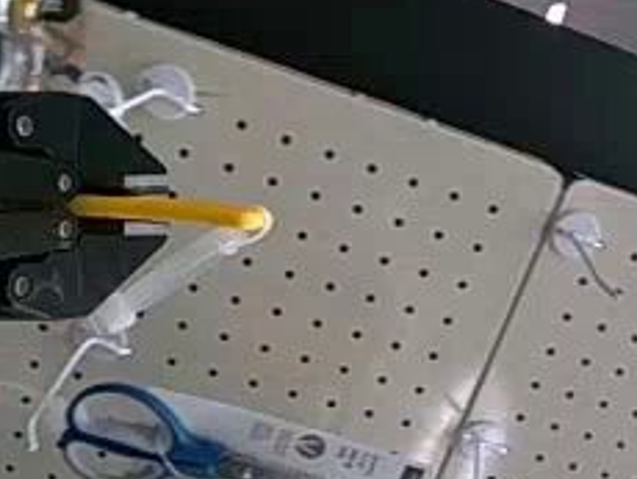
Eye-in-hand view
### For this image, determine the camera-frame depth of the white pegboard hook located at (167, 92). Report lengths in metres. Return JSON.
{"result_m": 0.362}

